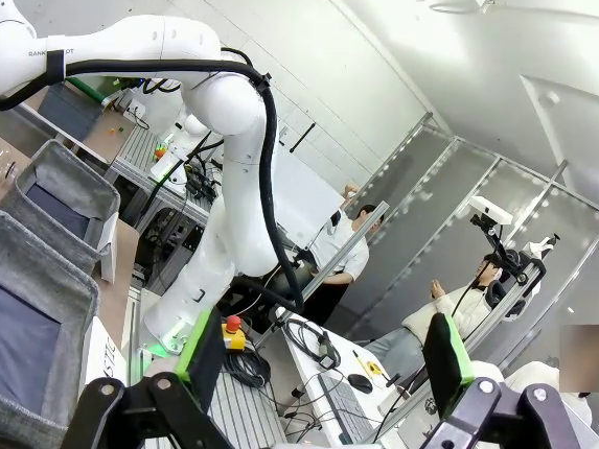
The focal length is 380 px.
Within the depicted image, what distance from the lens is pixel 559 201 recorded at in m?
2.157

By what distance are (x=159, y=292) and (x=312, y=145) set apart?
1.894 m

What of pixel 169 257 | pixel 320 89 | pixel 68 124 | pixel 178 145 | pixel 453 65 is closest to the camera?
pixel 68 124

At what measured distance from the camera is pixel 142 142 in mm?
2067

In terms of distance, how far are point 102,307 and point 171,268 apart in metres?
1.532

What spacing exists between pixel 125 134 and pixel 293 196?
102.6 cm

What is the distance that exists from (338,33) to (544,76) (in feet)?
5.750

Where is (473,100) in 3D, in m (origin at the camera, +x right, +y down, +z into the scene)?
(1.444, -1.034, 2.824)

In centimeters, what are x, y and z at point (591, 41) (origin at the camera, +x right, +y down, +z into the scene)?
(150.4, -95.3, 137.1)

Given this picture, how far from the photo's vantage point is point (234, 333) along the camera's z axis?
3.274 ft

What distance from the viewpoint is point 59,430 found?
0.283 metres

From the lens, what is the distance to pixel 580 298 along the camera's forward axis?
172.7 centimetres

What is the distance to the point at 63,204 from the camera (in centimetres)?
75.3

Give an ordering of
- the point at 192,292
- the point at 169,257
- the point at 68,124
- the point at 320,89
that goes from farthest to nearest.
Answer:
the point at 320,89 > the point at 169,257 > the point at 68,124 > the point at 192,292

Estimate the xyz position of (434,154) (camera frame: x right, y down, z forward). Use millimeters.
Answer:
(1246, -654, 3322)

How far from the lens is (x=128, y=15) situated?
2430mm

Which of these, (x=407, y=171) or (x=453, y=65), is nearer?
(x=453, y=65)

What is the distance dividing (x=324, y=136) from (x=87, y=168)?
2741mm

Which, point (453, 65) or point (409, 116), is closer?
point (453, 65)

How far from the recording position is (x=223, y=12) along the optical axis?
2.624m

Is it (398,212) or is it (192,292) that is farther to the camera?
(398,212)

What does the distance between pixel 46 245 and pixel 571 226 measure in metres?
2.617

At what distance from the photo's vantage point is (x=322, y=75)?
309.6cm
